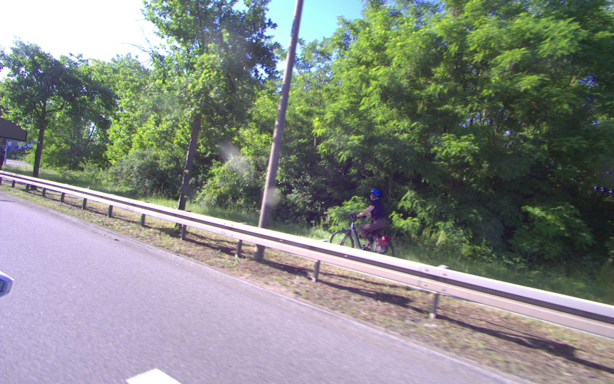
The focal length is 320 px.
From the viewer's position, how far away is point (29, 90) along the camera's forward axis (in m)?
14.8

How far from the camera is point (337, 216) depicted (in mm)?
10507

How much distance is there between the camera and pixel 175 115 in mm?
7914

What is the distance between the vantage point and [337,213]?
10.5 meters

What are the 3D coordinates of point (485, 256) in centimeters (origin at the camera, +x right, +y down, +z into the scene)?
(570, 173, 1016)

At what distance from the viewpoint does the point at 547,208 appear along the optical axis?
10.5 metres

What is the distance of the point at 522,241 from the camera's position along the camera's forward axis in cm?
1029

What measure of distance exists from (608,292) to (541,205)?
463cm

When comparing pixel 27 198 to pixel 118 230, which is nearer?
pixel 118 230

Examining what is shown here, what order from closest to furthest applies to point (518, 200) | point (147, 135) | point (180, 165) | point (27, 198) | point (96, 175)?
point (518, 200)
point (27, 198)
point (180, 165)
point (147, 135)
point (96, 175)

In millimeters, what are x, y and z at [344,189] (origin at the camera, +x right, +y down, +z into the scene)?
(1483, -440, 13095)

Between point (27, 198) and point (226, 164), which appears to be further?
point (226, 164)

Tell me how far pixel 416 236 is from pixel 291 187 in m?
5.92

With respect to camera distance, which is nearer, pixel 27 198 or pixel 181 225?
pixel 181 225

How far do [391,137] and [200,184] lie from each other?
12580mm

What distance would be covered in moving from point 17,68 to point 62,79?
1.94 m

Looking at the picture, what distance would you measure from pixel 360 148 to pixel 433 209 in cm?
361

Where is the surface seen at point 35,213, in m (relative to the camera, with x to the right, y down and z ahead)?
(-9.04, 0.40, 10.46)

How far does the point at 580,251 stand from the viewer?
10.9m

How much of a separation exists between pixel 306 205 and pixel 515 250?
7.76 meters

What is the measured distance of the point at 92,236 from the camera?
7.85 metres

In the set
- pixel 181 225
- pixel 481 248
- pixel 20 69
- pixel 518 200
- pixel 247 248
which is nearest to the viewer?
pixel 181 225

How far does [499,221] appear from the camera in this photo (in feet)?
34.9
